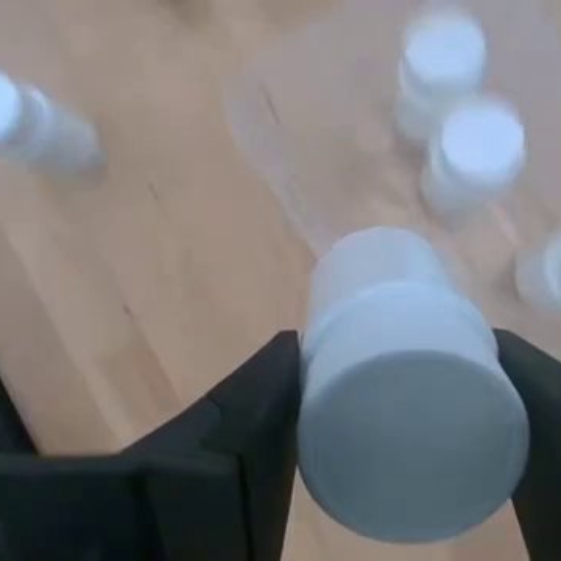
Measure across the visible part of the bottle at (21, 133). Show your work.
Real size ≈ 3.9 cm
Edges: (9, 159), (42, 92)
Apparent size = sqrt((42 - 9)^2 + (159 - 92)^2) = 75 px
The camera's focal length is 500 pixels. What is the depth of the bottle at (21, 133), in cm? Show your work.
Distance = focal length * real size / apparent size = 500 * 3.9 / 75 = 26.0 cm
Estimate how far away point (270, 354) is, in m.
0.090
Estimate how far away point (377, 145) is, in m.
0.298
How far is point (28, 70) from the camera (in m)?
0.322
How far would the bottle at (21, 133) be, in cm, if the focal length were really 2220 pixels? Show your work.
Distance = focal length * real size / apparent size = 2220 * 3.9 / 75 = 115.4 cm
